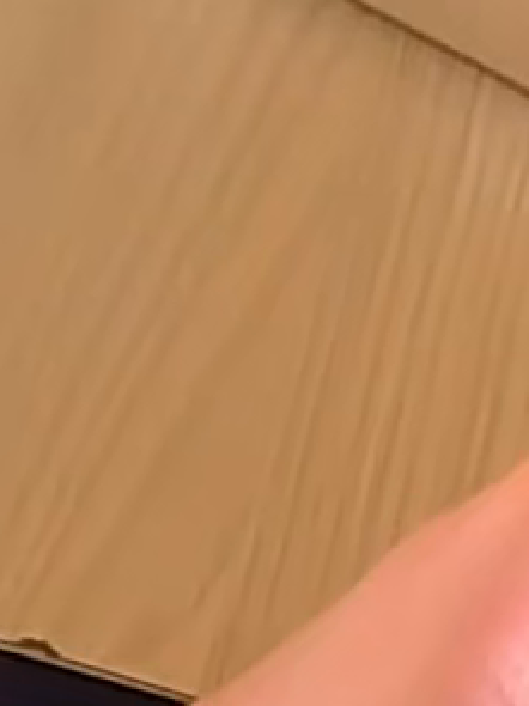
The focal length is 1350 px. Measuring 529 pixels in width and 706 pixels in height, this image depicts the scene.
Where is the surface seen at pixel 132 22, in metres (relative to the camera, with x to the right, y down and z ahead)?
(-0.028, -0.070, 0.282)

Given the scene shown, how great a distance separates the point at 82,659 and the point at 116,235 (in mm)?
80

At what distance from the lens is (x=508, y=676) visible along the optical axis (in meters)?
0.152

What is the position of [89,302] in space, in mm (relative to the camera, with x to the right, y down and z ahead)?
(-34, -10, 268)

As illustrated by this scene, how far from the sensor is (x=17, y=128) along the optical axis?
280 millimetres

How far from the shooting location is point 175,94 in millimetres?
278

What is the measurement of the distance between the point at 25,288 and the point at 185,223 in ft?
0.111

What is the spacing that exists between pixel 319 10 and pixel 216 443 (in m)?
0.093

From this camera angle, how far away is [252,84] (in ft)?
0.909

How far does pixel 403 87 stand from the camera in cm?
27.3

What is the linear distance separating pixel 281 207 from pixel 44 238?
0.048 meters

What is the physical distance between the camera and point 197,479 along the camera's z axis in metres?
0.255

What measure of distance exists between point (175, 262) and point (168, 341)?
1.6 centimetres

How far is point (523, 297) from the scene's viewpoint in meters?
0.261

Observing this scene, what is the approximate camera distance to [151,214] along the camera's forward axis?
0.273 meters

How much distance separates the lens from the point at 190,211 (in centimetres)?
27.3

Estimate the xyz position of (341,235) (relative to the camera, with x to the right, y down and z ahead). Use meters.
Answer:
(0.015, -0.023, 0.269)

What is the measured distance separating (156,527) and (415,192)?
0.269 ft
